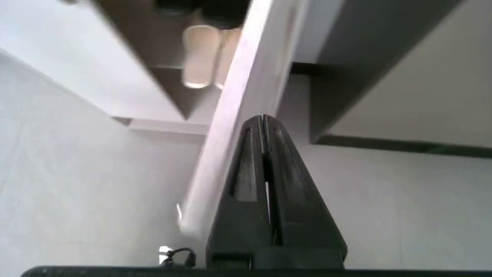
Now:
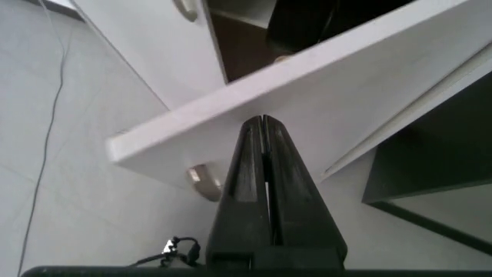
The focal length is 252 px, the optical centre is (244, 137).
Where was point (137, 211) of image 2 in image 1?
[107, 221]
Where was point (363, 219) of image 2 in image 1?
[313, 158]
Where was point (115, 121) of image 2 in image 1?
[55, 142]
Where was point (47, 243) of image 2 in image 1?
out of view
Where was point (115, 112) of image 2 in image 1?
[52, 134]
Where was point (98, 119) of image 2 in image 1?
[35, 146]
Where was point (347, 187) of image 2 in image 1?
[293, 135]
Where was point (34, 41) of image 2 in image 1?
out of view
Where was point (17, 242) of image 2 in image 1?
out of view
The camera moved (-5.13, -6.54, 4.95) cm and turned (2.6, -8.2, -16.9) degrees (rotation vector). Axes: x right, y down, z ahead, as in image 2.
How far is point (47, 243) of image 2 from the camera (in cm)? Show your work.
In image 1: out of view, so can't triangulate
Estimated depth ≈ 102.2 cm
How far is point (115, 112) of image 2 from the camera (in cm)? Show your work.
In image 1: (52, 134)
Lens distortion: small
Without the rotation = (52, 134) rotated by (-2.6, 8.2, 16.9) degrees = (110, 99)
Shift in y = 99 - 112 = -13 px
Pixels from centre = 99 - 137 = -38 px
Depth = (focal length × move down - pixels from centre × move ahead) / shift = (252 × (-6.54) - (-38) × 4.95) / (-13) = (-1648.08 - (-188.1)) / (-13) = -1459.98 / (-13) = 112.3 cm
